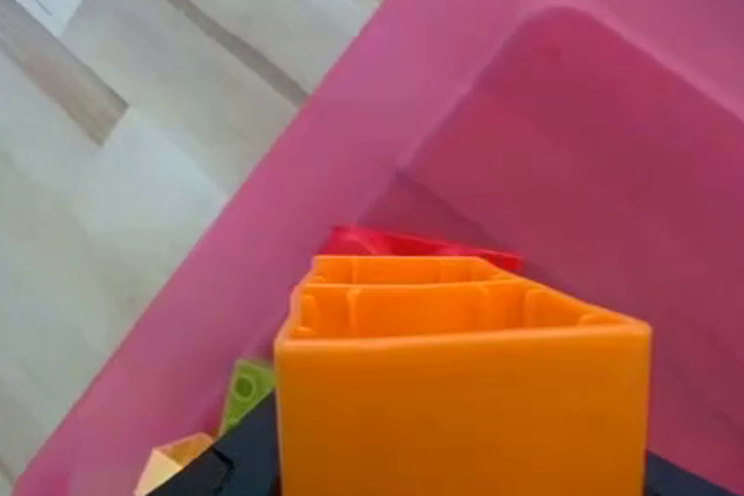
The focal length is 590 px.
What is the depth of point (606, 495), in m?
0.057
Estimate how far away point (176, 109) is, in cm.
24.5
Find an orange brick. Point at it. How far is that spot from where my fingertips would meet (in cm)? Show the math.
Where the fingertips would meet: at (413, 405), depth ≈ 10.9 cm
Orange brick: at (461, 411), depth ≈ 5.6 cm
Ahead = object depth - fingertip depth = 5.6 - 10.9 = -5.3 cm
Right of the fingertips ≈ -0.1 cm
Down from the fingertips ≈ -0.8 cm
Total distance = sqrt(ahead^2 + right^2 + down^2) = sqrt((-5.3)^2 + (-0.1)^2 + (-0.8)^2) = 5.4 cm
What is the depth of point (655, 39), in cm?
19.1
